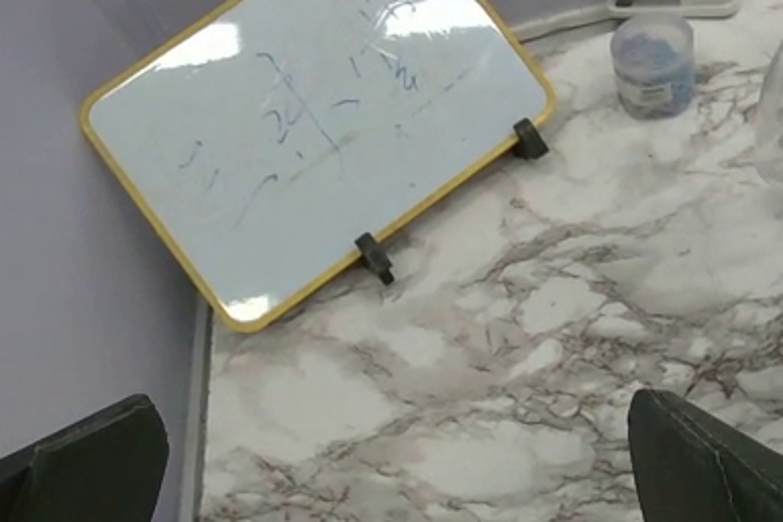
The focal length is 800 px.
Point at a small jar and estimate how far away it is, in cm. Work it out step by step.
Pixel: (655, 41)
Edges: (649, 12), (656, 116)
Apparent size = sqrt((656 - 649)**2 + (116 - 12)**2) = 104 px
Physical size ~ 7.6 cm
Distance from the camera = focal length * physical size / apparent size = 800 * 7.6 / 104 = 58.5 cm
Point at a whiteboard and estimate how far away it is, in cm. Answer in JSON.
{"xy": [315, 113], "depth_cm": 58.9}
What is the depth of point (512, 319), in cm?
55.3
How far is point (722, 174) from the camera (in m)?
0.566
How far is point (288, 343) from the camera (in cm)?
59.4
